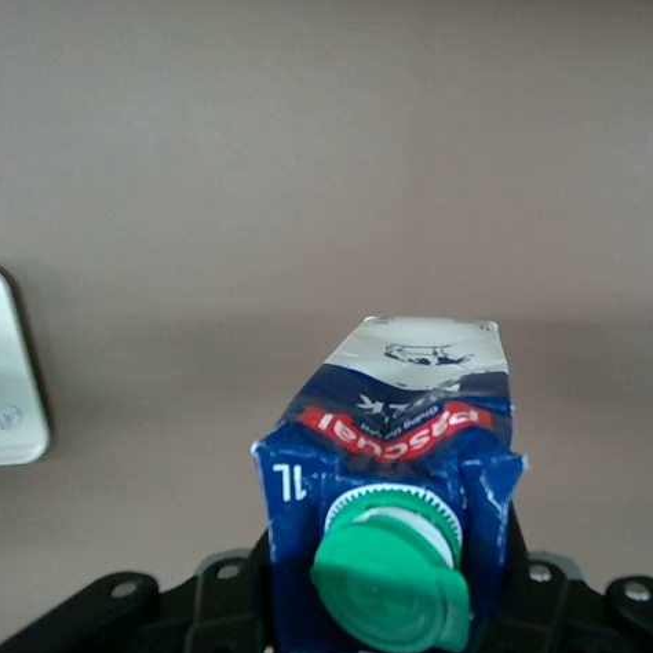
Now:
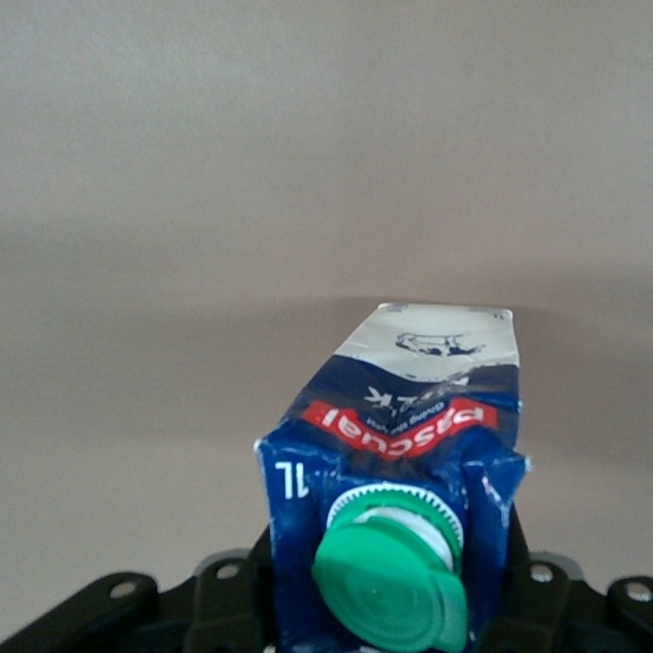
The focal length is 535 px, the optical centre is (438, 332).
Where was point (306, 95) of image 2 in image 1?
[384, 242]
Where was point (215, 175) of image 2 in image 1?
[330, 289]
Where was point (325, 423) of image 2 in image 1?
moved
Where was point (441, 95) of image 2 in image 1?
[463, 238]
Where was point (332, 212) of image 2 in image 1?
[400, 308]
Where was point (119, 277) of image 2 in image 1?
[269, 352]
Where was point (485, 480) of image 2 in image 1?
moved
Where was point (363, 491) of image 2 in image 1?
moved
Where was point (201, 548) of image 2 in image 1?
hidden
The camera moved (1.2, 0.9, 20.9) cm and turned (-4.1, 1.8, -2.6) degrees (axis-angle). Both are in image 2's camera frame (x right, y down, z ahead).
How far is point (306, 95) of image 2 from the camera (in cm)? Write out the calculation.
Same point in image 1: (384, 242)
Lens distortion: small
Corrected for the turn = (384, 242) rotated by (4.1, -1.8, 2.6) degrees = (371, 199)
Disparity in y = 199 - 95 = 104 px
Pixels from centre = 199 - 332 = -133 px
Depth = (focal length × move down - pixels from centre × move ahead) / disparity = (535 × 0.9 - (-133) × 20.9) / 104 = (481.5 - (-2779.7)) / 104 = 3261.2 / 104 = 31.4 cm
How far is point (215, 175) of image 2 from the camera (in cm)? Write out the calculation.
Same point in image 1: (330, 289)
Lens distortion: small
Corrected for the turn = (330, 289) rotated by (4.1, -1.8, 2.6) degrees = (314, 244)
Disparity in x = 314 - 215 = 99 px
Pixels from centre = 314 - 438 = -124 px
Depth = (focal length × move right - pixels from centre × move ahead) / disparity = (535 × 1.2 - (-124) × 20.9) / 99 = (642 - (-2591.6)) / 99 = 3233.6 / 99 = 32.7 cm
